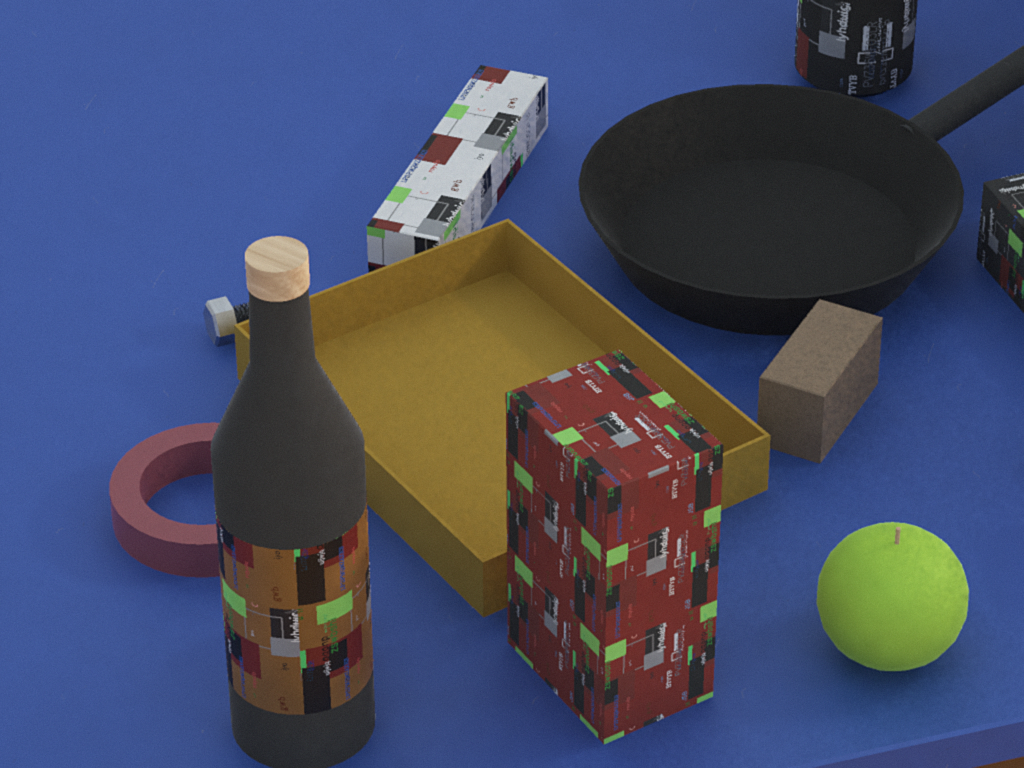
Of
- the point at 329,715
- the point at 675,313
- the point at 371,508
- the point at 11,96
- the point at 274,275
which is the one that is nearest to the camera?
the point at 274,275

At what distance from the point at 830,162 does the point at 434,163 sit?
0.860 ft

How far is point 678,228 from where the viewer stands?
2.137 meters

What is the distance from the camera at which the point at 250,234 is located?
2142mm

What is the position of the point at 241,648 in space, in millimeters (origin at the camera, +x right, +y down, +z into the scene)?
(-138, 134, 1714)

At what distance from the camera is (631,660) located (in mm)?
1740

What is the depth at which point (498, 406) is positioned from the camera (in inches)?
78.44

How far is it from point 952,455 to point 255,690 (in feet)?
1.531

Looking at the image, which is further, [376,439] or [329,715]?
[376,439]

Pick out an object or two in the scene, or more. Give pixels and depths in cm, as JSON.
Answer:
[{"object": "pan", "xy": [780, 198], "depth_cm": 216.4}, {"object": "box", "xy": [612, 543], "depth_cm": 168.4}]

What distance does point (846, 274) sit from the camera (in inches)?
82.53

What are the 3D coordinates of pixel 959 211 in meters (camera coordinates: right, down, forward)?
(0.276, -0.106, 2.078)

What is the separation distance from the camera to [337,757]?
1.752 metres

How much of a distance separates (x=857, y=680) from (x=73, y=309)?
0.569m

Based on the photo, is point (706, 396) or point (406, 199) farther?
point (406, 199)

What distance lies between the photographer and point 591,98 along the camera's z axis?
7.441ft

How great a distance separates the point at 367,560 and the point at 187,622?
17.8cm

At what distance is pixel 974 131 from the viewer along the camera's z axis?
2233mm
